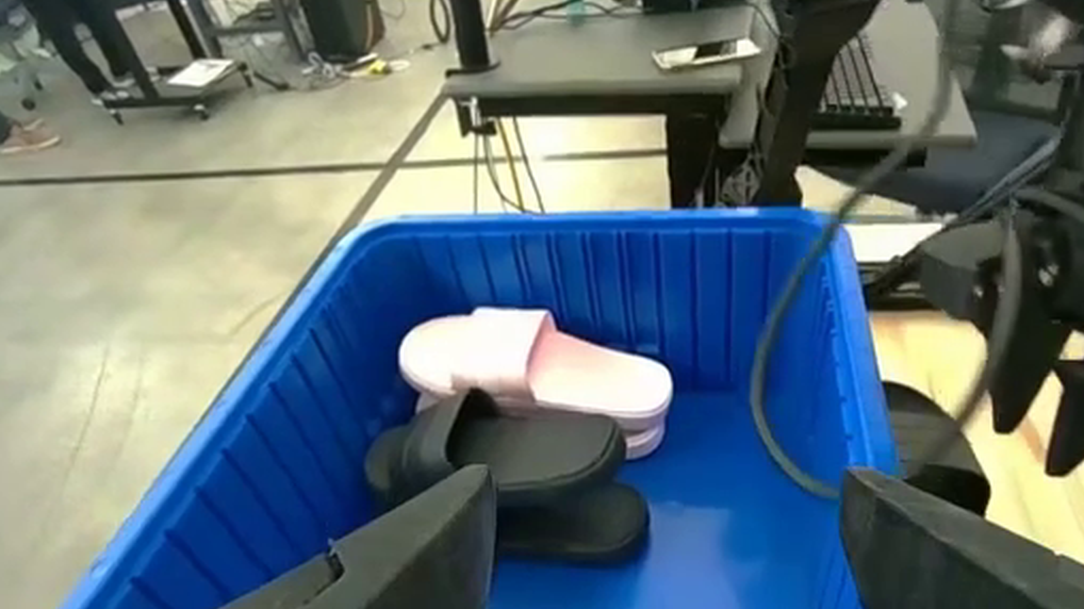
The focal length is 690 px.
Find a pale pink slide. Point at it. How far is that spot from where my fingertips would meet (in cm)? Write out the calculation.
Where the fingertips would meet: at (670, 495), depth ≈ 11.0 cm
Pale pink slide: at (499, 350), depth ≈ 61.1 cm
Forward = object depth − fingertip depth = 61.1 − 11.0 = 50.1 cm
Right of the fingertips ≈ -10.5 cm
Down from the fingertips ≈ -4.1 cm
Straight-line distance = √(forward² + right² + down²) = √(50.1² + (-10.5)² + (-4.1)²) = 51.4 cm
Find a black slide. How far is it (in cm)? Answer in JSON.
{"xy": [953, 478], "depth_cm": 55.5}
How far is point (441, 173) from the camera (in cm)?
307.9
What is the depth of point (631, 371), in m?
0.648
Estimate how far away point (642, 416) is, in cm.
62.4
